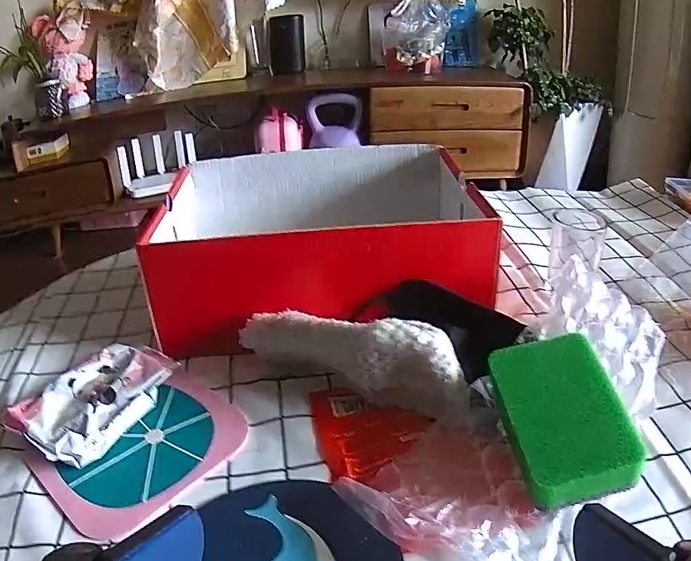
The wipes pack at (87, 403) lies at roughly 39.5 cm from the camera.
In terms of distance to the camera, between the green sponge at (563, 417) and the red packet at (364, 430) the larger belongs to the red packet.
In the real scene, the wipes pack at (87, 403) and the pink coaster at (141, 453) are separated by 6.3 cm, point to point.
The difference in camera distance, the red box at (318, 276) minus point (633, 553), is 33.9 cm.
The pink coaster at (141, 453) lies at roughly 37.1 cm from the camera.
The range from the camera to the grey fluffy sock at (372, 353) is 37.0 cm.
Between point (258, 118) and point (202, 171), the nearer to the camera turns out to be point (202, 171).
